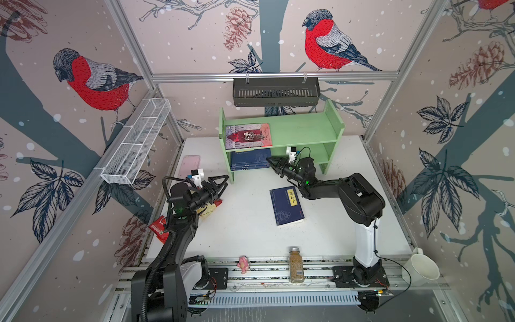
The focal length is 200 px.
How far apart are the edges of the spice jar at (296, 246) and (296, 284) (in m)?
0.13
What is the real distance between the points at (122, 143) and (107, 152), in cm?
5.4
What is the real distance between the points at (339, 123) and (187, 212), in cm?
66.4
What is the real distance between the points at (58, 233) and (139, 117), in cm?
48.1
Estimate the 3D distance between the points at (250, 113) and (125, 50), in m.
0.63
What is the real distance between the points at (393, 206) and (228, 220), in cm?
81.7
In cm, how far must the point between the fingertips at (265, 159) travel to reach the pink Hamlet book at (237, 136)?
16.9
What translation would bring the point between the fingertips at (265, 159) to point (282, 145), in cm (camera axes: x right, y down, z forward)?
6.7, -6.1, -7.9
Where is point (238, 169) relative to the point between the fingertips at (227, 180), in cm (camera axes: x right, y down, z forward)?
3.1, -3.9, 11.8
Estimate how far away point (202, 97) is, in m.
1.06
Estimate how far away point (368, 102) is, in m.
1.08
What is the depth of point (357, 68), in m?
0.94
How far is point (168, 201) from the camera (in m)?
0.61
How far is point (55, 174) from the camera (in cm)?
53.6
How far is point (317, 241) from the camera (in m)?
0.84
